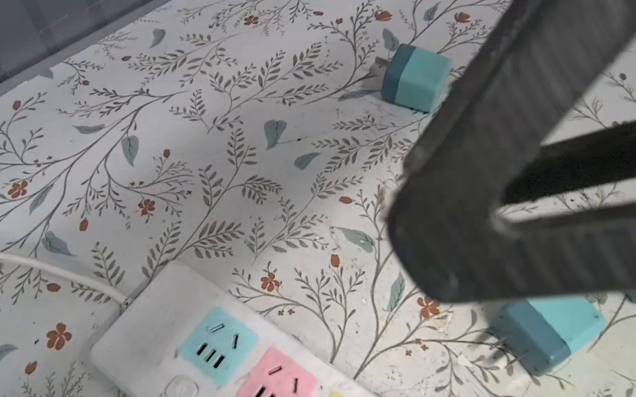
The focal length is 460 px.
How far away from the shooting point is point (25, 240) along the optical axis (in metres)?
0.328

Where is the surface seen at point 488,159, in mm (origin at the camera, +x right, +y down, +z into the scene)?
(23, -4, 67)

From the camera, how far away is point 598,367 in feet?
0.920

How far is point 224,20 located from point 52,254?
27.2 cm

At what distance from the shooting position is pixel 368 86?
42.6cm

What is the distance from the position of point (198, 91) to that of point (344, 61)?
0.439 ft

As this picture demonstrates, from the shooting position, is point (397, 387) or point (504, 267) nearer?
point (504, 267)

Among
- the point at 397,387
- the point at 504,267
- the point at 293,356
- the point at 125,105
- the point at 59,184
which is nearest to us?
the point at 504,267

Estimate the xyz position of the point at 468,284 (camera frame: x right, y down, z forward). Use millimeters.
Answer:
(23, 13, 74)

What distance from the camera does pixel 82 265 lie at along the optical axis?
12.46 inches

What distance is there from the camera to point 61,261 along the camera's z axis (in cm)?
31.8

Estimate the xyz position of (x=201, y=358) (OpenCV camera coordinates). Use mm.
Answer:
(-66, 85, 247)

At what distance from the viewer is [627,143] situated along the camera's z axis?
0.107 meters

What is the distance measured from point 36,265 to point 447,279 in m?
0.318

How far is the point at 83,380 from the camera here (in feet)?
0.878

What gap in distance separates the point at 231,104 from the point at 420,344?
0.807 feet

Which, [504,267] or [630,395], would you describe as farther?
[630,395]

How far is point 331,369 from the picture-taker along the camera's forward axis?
245mm

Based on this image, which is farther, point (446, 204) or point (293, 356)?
point (293, 356)

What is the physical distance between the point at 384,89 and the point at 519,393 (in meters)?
0.243

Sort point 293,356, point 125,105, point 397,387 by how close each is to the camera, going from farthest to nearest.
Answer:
point 125,105
point 397,387
point 293,356

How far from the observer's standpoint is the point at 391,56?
450 millimetres

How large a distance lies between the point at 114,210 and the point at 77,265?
1.91 inches
